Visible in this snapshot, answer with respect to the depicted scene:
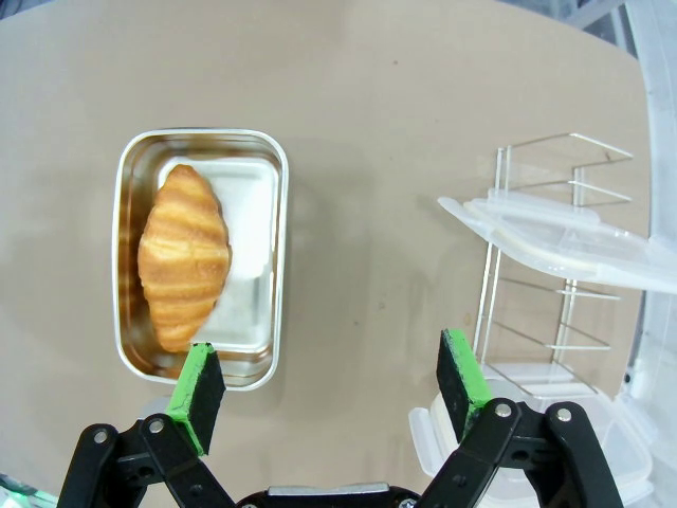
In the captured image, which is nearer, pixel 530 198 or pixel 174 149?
pixel 174 149

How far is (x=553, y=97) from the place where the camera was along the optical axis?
326mm

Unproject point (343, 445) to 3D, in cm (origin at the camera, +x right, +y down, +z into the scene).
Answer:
(0.0, 16.7, 32.2)

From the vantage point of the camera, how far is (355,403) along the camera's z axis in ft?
1.055

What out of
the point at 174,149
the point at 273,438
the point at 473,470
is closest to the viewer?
the point at 473,470

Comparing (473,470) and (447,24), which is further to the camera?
(447,24)

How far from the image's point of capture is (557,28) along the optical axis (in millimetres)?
320

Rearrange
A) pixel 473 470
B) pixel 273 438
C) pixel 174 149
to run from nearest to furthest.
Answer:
1. pixel 473 470
2. pixel 174 149
3. pixel 273 438

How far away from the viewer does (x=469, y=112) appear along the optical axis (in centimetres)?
31.9

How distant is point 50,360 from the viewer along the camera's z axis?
0.987ft

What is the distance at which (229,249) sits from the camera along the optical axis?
0.296 m

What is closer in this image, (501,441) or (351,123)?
(501,441)

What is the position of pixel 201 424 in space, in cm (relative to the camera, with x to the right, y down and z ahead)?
(-4.2, 4.9, 10.3)

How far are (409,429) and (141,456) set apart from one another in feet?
0.932

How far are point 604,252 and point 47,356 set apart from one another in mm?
577

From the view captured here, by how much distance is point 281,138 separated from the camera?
30.7cm

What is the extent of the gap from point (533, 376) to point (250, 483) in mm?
293

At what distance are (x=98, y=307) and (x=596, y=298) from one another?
0.493 meters

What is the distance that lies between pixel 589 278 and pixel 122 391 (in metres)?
0.378

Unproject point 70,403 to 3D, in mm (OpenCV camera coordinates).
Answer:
(-280, 146, 305)

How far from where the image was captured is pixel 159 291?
26.7 centimetres

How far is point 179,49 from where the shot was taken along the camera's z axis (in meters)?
0.294

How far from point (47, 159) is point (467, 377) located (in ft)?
1.310
